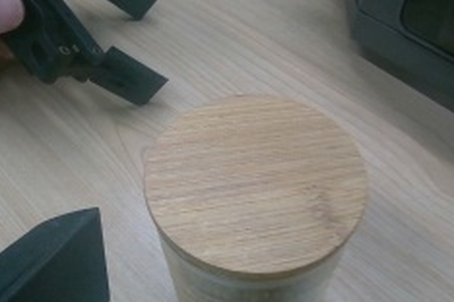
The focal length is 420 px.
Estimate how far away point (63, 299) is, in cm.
7.5
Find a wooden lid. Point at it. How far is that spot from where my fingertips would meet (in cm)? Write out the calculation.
Where the fingertips would meet: pixel (296, 220), depth ≈ 11.2 cm
Wooden lid: pixel (257, 175), depth ≈ 11.7 cm
Ahead = object depth - fingertip depth = 11.7 - 11.2 = 0.5 cm
Right of the fingertips ≈ -1.1 cm
Down from the fingertips ≈ -1.2 cm
Straight-line distance = sqrt(ahead^2 + right^2 + down^2) = sqrt(0.5^2 + (-1.1)^2 + (-1.2)^2) = 1.7 cm
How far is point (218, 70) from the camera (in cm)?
27.2
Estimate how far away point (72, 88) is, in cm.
25.8
